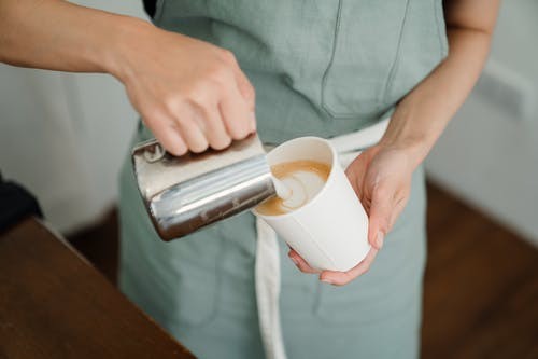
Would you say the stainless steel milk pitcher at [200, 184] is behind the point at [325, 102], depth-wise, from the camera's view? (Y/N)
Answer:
N
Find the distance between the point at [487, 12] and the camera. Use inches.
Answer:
40.7
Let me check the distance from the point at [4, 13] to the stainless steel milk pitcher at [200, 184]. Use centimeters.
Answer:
21.6
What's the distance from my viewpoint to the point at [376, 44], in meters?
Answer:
0.952
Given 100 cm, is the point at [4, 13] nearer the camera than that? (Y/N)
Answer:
Y
